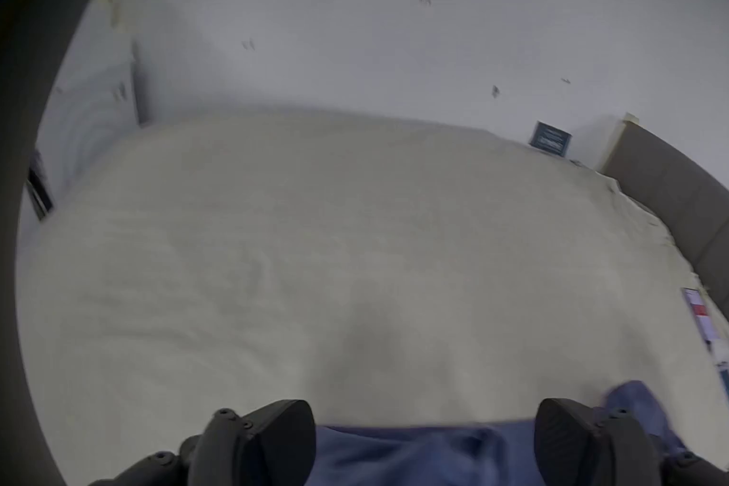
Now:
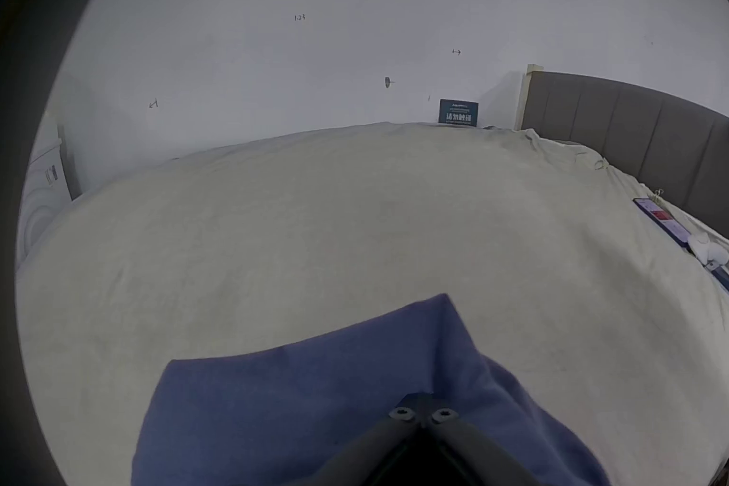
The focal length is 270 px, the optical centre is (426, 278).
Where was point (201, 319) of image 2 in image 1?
[388, 353]
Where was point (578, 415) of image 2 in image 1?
hidden
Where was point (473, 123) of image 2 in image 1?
[561, 153]
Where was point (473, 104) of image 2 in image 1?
[567, 134]
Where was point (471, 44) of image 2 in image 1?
[582, 78]
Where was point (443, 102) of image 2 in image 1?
[540, 125]
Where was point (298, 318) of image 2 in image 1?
[470, 368]
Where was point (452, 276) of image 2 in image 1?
[560, 349]
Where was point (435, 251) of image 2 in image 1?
[550, 324]
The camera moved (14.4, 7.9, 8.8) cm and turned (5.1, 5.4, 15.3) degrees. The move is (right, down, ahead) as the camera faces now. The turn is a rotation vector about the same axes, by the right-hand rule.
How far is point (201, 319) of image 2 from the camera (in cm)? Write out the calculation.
In image 1: (388, 353)
Lens distortion: too large to triangulate
Depth ≈ 16.9 cm
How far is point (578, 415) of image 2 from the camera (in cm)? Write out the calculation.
In image 1: hidden, so can't triangulate
Depth ≈ 14.7 cm
